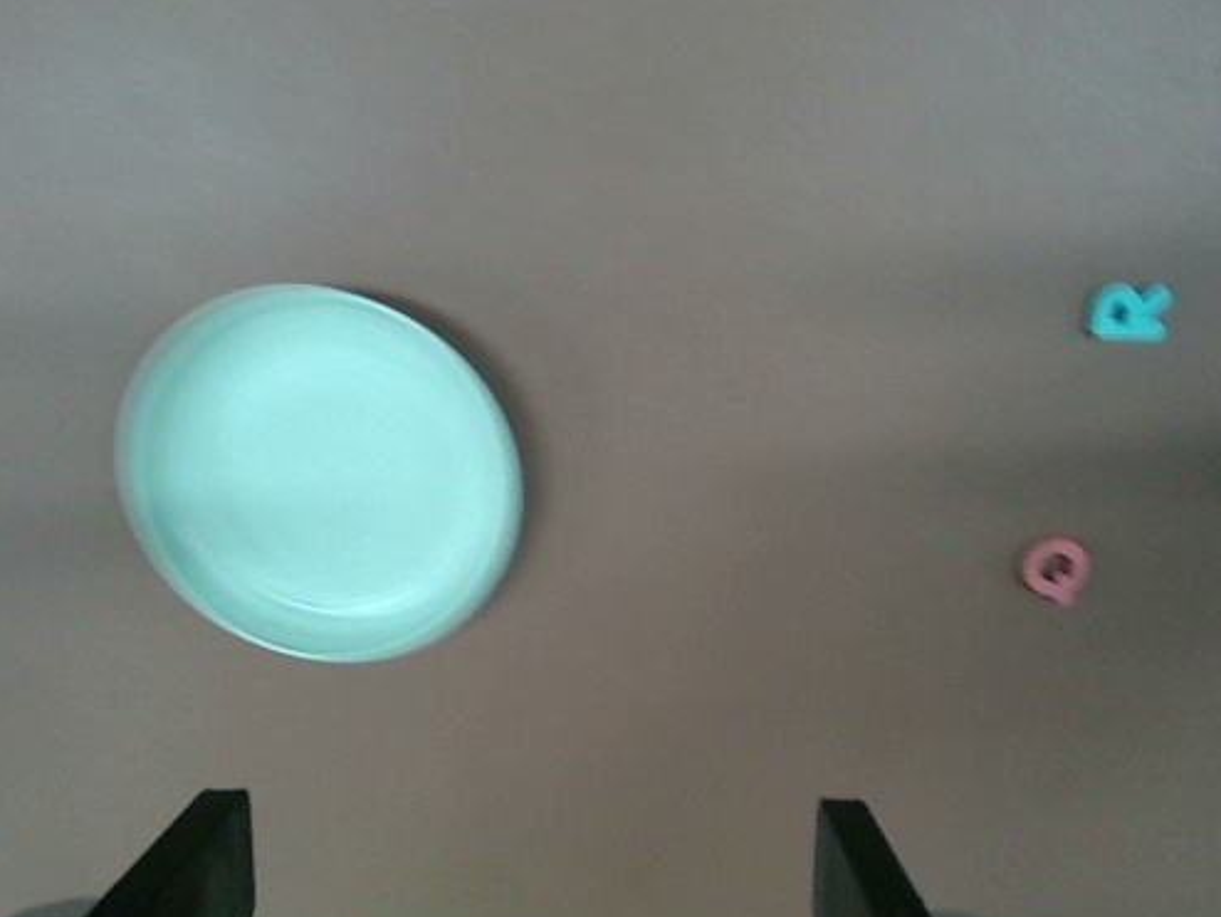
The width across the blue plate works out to 212 mm.
